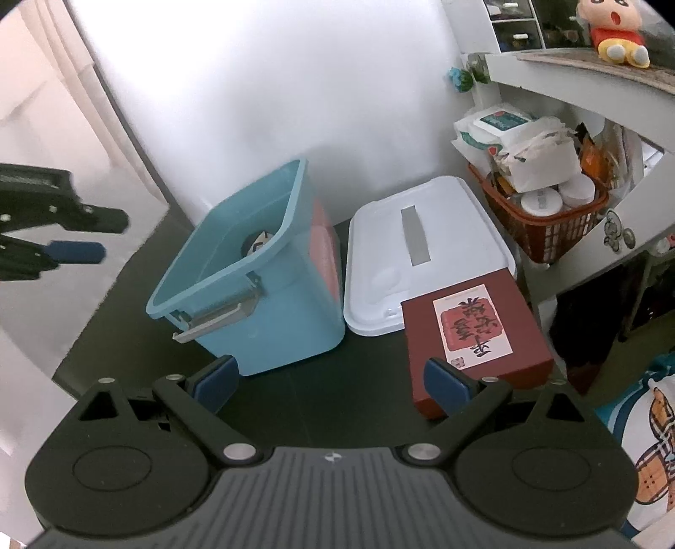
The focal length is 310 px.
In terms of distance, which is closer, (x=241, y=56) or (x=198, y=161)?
(x=241, y=56)

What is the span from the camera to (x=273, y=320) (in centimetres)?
29.1

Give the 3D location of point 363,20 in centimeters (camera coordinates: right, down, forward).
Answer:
(4.6, -41.4, 35.5)

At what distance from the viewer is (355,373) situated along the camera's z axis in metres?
0.299

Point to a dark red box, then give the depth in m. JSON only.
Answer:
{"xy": [481, 338], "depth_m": 0.210}

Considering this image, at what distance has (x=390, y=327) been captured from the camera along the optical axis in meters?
0.308

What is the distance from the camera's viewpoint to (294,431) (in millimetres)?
277

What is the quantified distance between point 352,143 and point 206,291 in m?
0.378

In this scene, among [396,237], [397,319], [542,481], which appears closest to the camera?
[542,481]

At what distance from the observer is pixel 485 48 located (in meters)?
0.287

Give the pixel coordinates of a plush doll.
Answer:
[616, 33]

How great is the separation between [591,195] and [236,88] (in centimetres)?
53.8

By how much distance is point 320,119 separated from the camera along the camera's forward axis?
0.474m

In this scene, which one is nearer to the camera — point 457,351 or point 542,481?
point 542,481

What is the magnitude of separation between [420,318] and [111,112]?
0.615 meters

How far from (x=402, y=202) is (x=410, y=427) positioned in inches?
12.92

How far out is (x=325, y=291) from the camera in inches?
12.23

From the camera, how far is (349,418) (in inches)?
10.36

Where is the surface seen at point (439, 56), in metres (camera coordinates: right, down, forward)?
(0.171, -0.371, 0.385)

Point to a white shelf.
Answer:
(581, 97)

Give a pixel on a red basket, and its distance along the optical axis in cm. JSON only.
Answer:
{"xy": [544, 220], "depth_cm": 26.4}

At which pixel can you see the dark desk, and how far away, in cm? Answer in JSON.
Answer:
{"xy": [337, 400], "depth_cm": 28.4}
